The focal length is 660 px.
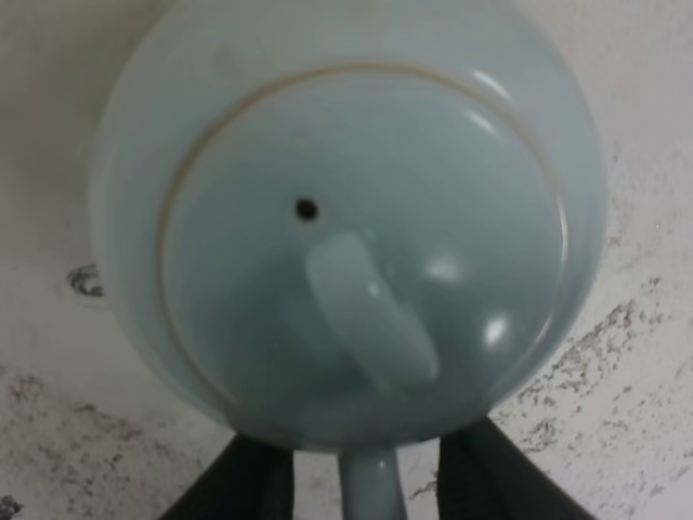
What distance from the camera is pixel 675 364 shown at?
0.588 feet

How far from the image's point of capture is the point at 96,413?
16.6cm

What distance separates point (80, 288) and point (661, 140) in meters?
0.139

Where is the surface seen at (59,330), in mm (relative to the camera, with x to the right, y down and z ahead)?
(-68, 17, 156)

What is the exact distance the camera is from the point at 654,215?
0.162 meters

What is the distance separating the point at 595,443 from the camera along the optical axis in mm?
187

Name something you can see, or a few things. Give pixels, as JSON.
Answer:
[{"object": "handle", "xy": [371, 491]}, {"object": "lid", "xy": [454, 217]}, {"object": "knob", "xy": [374, 321]}]

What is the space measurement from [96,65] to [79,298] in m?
0.053

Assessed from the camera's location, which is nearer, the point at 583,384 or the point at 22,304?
the point at 22,304

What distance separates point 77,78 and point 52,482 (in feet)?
0.340

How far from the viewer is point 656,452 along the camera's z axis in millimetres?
191

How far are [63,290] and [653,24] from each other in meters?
0.145

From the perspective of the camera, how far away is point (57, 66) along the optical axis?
13.4 centimetres

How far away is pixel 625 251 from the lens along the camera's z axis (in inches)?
6.50

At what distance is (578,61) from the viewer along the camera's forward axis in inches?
5.76

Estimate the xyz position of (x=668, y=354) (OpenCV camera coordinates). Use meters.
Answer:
(0.086, 0.025, 0.178)

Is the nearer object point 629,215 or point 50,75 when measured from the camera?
point 50,75
